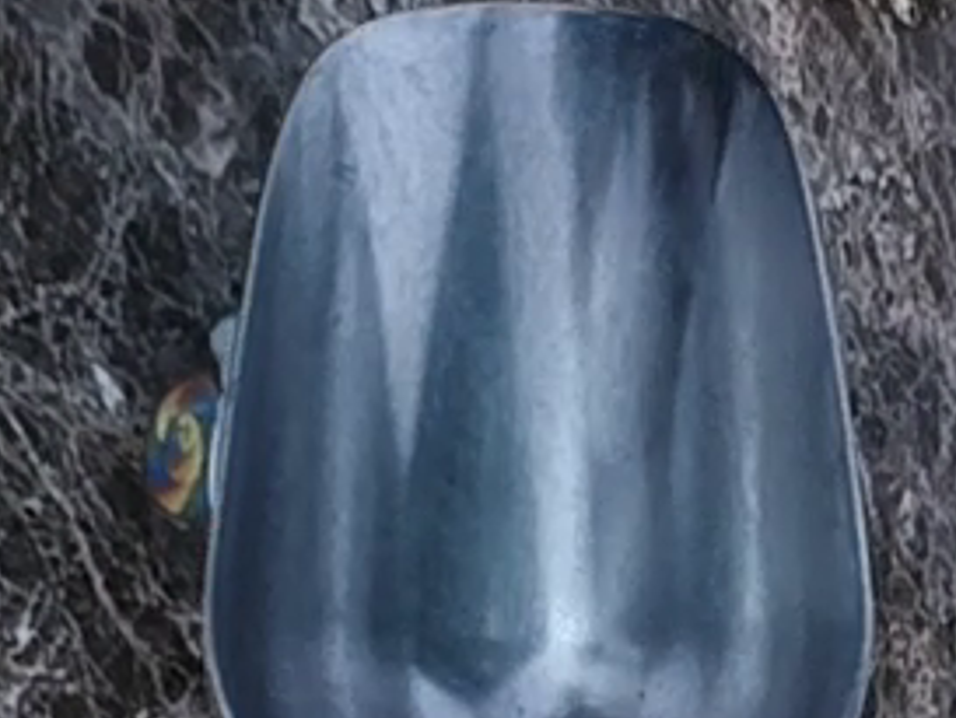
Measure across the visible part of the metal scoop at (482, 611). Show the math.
True span ≈ 5.8 cm
Opposite edges: (208, 611), (870, 611)
Apparent span = 870 - 208 = 662 px
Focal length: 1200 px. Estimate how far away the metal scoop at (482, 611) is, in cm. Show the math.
Distance = focal length × true span / apparent span = 1200 × 5.8 / 662 = 10.5 cm
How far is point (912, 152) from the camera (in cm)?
36.7
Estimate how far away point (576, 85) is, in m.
0.137
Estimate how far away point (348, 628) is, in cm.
10.8
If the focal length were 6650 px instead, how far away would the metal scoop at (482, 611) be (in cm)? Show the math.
Distance = focal length × true span / apparent span = 6650 × 5.8 / 662 = 58.3 cm
